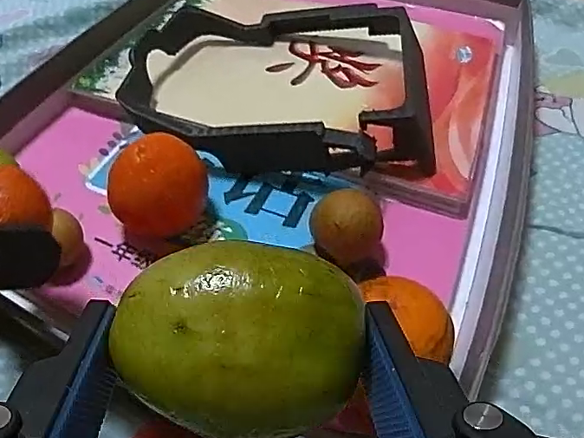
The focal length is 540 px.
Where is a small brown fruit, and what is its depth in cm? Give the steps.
Location: (347, 221)
Opposite edges: (335, 190), (358, 261)
Span in the image = √((358 − 335)² + (261 − 190)²) = 75 px
True span ≈ 2.7 cm
Depth = focal length × true span ÷ span in the image = 540 × 2.7 ÷ 75 = 19.4 cm
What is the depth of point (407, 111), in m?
0.201
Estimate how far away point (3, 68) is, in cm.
30.0
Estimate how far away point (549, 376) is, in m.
0.151
